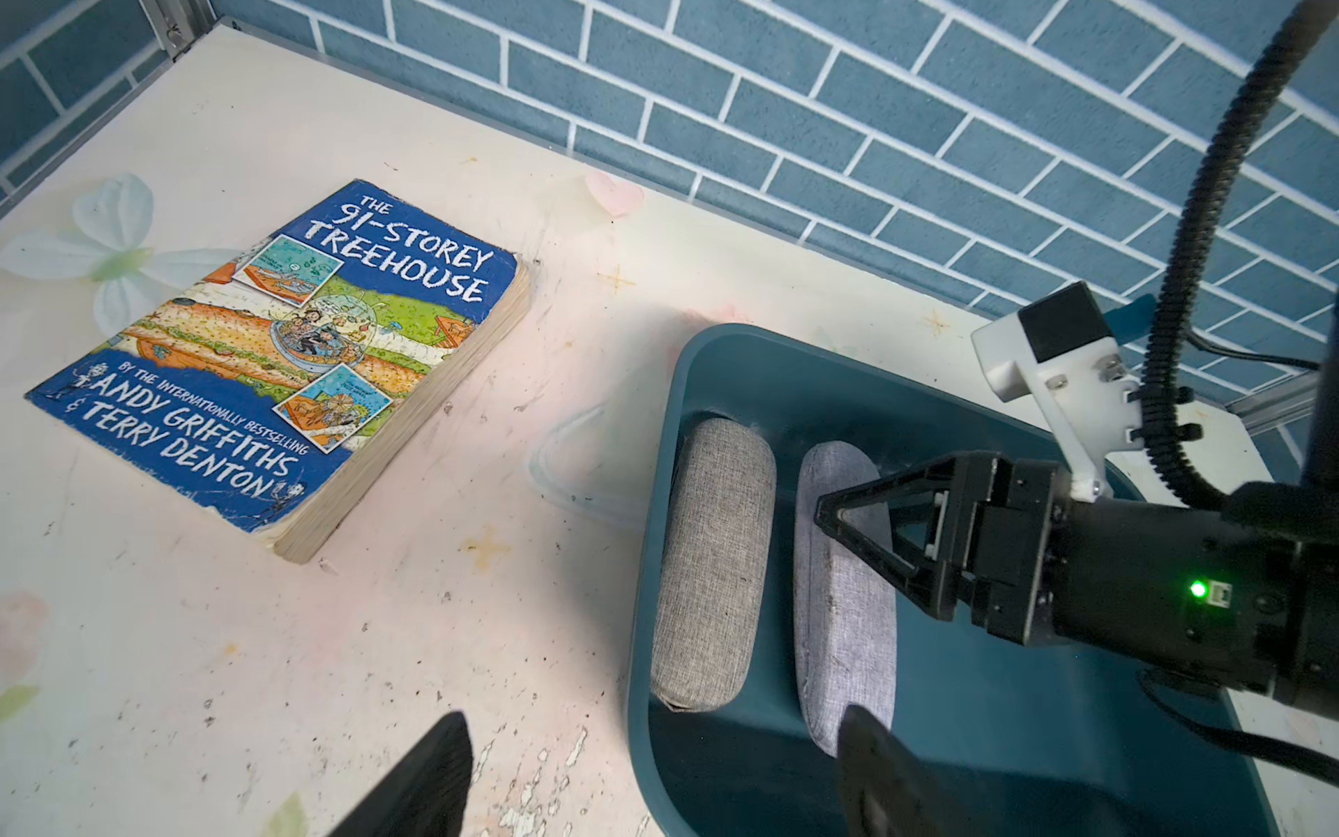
The book measures 13.5 cm across.
The span of the book along its longest direction is 19.6 cm.
Between the dark teal storage box and the book, the lens is nearest to the book.
